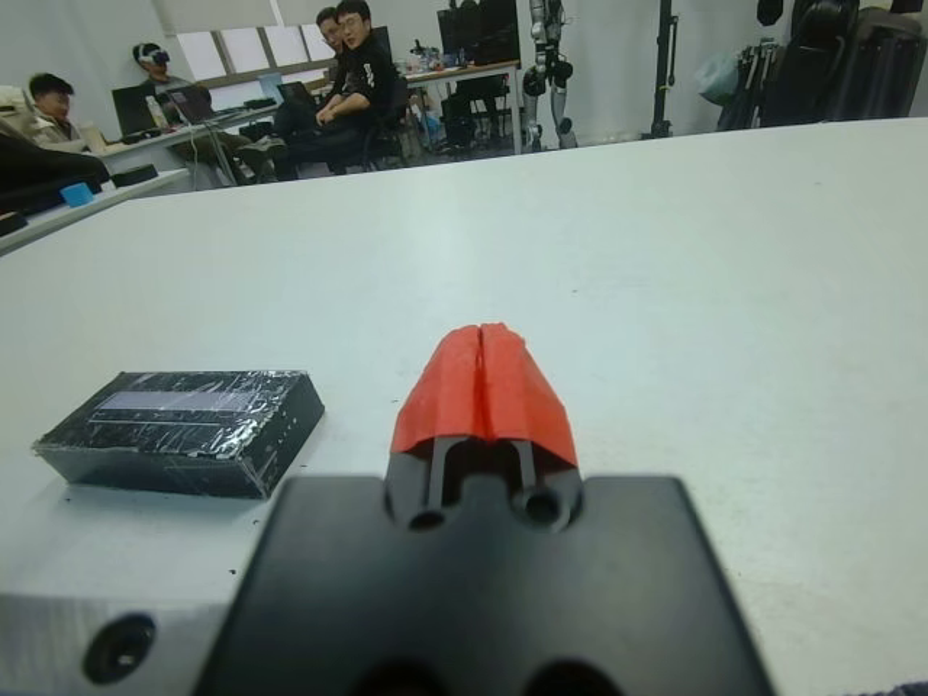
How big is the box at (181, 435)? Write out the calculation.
Real size ≈ 11.5 cm
Endpoints: (45, 435), (308, 435)
Size in the image = 308 - 45 = 263 px
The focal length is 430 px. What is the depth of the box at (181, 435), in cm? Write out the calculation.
Depth = focal length · real size / size in the image = 430 · 11.5 / 263 = 18.8 cm
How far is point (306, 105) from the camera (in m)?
2.384
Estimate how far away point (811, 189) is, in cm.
36.1
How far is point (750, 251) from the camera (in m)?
0.287
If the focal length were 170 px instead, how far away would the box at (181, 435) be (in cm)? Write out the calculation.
Depth = focal length · real size / size in the image = 170 · 11.5 / 263 = 7.4 cm
